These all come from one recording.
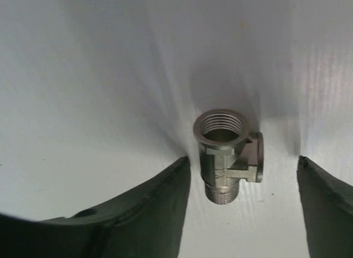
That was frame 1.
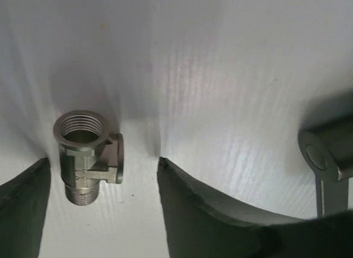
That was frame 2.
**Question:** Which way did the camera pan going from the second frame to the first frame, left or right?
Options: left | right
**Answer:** left

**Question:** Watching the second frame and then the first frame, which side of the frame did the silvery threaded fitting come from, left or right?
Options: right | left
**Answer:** left

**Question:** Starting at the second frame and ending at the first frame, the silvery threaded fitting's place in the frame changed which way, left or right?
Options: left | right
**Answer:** right

